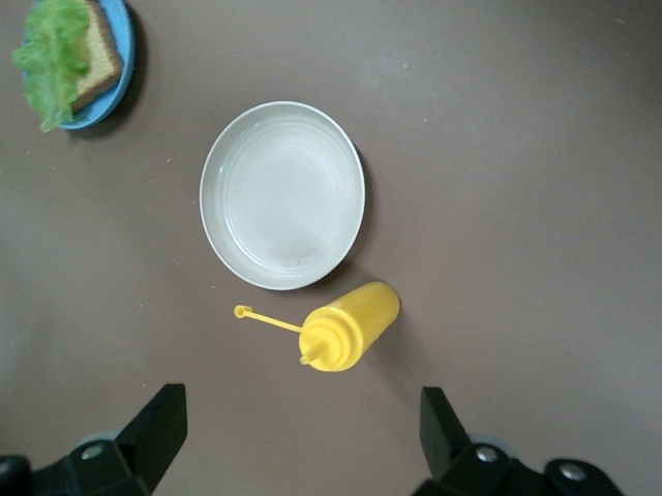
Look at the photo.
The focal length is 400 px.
Looking through the camera, pixel column 509, row 182 is about 0.364 m away.
Pixel column 185, row 310 lies at roughly 0.507 m from the camera.
Pixel column 146, row 266 and pixel column 343, row 223 differ in depth, and the closer of them is pixel column 343, row 223.
Between pixel column 619, row 204 and pixel column 224, row 324, the one more in the foreground is pixel column 619, row 204.
The camera sees pixel column 77, row 81 at a depth of 0.517 m.
The segment joining pixel column 224, row 324 and pixel column 509, row 182 has a length of 0.353 m.
